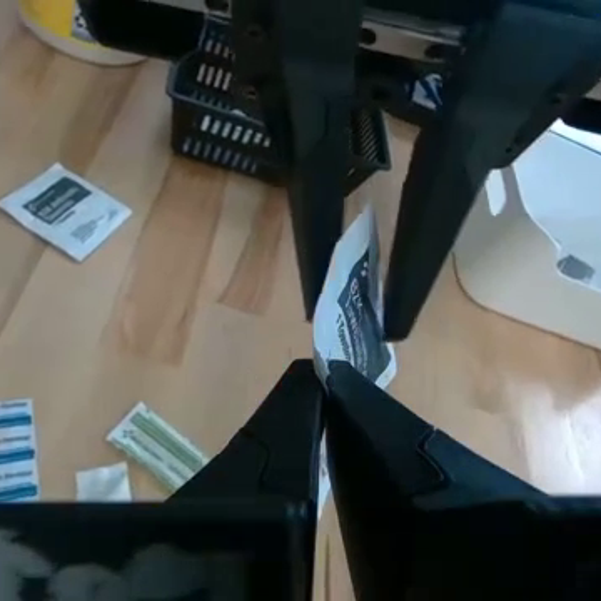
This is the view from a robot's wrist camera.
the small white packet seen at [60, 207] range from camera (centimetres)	30.9
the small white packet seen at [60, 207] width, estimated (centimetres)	5.6
